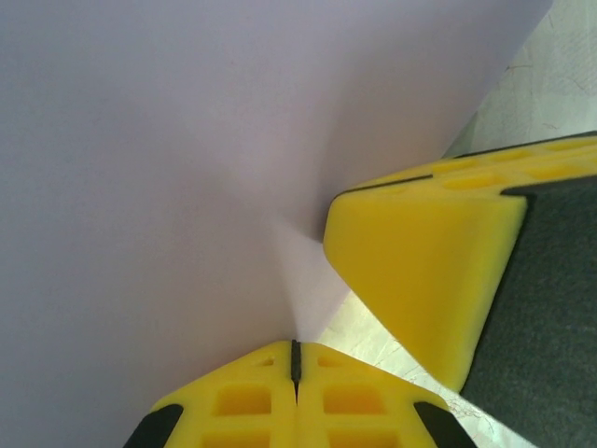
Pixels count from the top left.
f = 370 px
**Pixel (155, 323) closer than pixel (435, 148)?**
Yes

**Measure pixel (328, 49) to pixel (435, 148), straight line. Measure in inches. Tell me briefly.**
Straight line: 1.7 inches.

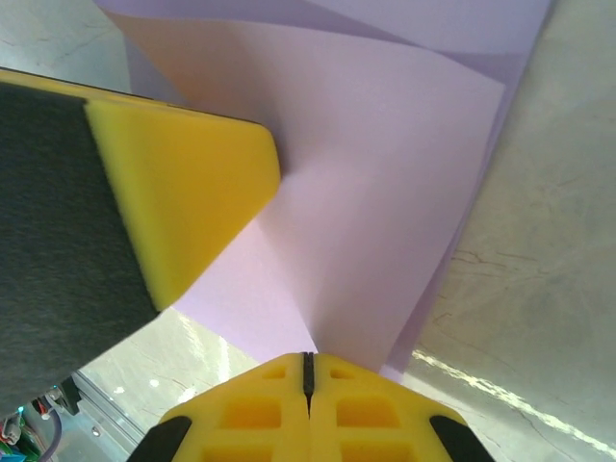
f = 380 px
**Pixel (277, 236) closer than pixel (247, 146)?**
No

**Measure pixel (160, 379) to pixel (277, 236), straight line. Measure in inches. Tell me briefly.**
Straight line: 5.7 inches.

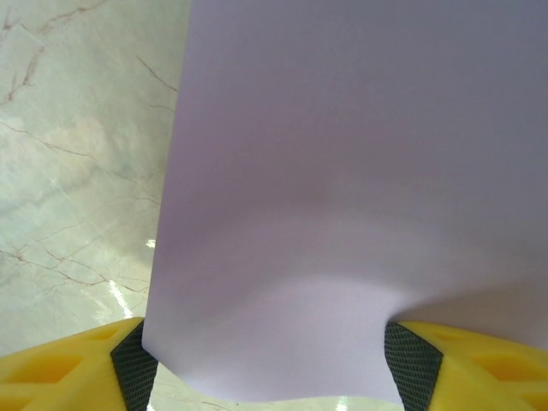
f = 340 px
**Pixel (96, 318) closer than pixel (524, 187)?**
No

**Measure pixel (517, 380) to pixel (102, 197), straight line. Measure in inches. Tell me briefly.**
Straight line: 4.2 inches.

